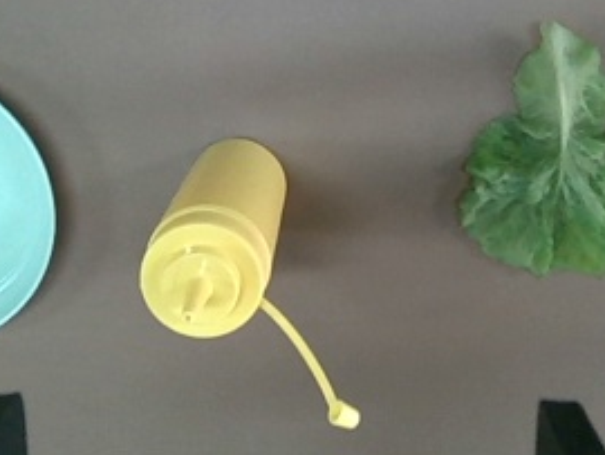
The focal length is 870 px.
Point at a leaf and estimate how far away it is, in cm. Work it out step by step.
Location: (554, 178)
Edges: (522, 267), (598, 53)
Apparent span = √((598 - 522)² + (267 - 53)²) = 227 px
Real span ≈ 15.1 cm
Depth = focal length × real span / apparent span = 870 × 15.1 / 227 = 57.9 cm
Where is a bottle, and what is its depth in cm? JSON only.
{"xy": [205, 270], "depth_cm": 41.6}
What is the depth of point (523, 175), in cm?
56.5
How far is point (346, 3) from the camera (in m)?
0.560
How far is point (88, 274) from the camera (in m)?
0.604
